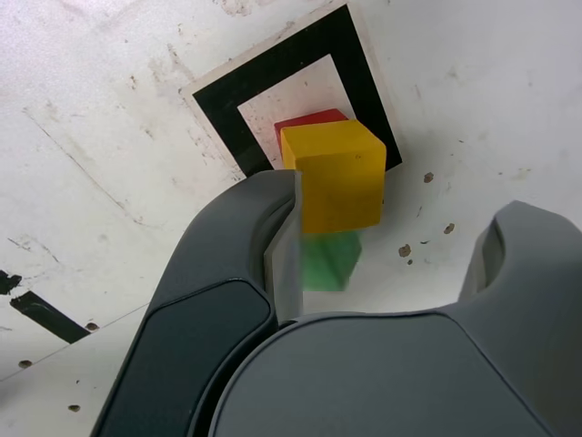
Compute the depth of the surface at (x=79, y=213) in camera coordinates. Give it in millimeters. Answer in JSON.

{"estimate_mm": 222}

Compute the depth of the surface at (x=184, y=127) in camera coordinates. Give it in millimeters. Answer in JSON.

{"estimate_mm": 207}

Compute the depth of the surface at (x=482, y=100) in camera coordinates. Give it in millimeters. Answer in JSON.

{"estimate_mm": 233}

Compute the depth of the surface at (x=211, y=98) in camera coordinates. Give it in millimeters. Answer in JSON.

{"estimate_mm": 202}

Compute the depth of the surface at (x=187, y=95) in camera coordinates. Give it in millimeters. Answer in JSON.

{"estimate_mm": 199}

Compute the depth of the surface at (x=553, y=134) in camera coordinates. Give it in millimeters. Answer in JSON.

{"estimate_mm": 256}

